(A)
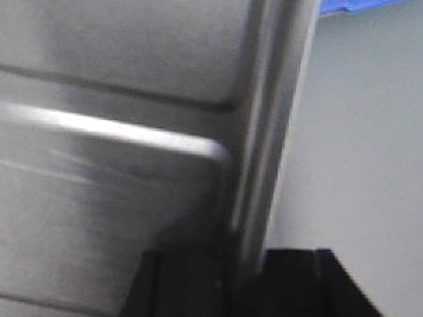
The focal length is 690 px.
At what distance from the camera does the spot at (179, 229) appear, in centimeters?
12.4cm.
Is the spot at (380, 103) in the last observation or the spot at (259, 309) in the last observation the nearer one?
The spot at (259, 309) in the last observation.
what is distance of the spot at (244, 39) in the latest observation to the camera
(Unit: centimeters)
10.9cm.
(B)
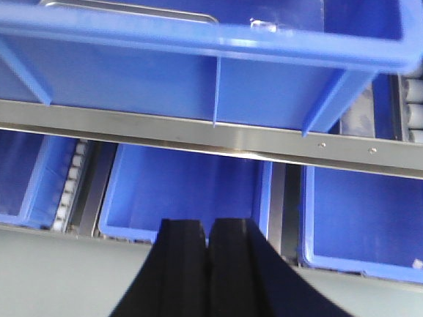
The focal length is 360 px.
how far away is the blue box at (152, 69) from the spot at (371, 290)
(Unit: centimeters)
103.0cm.
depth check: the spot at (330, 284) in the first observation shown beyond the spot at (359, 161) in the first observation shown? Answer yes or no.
No.
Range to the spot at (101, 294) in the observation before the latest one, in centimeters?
13.5cm.
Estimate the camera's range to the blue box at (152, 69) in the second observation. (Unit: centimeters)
31.8cm.
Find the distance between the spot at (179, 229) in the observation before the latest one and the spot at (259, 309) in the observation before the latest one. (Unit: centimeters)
3.1cm.
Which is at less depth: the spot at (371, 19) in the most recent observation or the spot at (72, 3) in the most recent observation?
The spot at (371, 19) in the most recent observation.
